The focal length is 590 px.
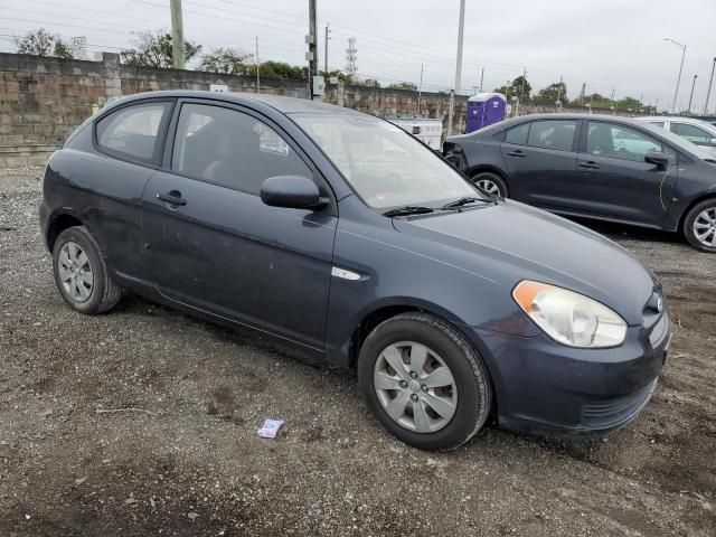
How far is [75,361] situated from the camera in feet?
12.0

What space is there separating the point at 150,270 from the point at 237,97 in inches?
47.8

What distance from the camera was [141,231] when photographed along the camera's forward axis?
3699mm

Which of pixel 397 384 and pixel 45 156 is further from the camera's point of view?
pixel 45 156

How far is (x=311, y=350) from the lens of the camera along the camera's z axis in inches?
125

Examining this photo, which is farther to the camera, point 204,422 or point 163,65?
point 163,65

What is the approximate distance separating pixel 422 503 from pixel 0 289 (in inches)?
162

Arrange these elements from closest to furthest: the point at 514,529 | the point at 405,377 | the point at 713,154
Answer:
the point at 514,529
the point at 405,377
the point at 713,154

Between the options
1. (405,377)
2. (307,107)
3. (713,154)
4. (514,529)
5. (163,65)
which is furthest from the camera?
(163,65)

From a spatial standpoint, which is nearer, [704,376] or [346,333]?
[346,333]

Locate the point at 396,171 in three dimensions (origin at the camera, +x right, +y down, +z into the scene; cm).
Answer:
(23, -59, 357)

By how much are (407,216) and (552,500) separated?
150cm

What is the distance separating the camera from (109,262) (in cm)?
402

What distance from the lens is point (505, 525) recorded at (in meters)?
2.39

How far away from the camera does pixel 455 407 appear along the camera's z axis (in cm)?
267

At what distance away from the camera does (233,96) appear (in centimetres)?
358

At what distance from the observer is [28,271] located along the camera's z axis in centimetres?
536

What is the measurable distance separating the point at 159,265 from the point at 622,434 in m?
2.84

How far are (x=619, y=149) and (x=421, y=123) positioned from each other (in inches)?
450

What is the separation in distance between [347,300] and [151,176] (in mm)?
1632

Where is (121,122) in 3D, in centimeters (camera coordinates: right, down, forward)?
(-165, -102, 408)

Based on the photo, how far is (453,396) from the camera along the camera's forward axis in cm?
268

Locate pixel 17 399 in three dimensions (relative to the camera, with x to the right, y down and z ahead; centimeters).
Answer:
(-186, 72, 321)
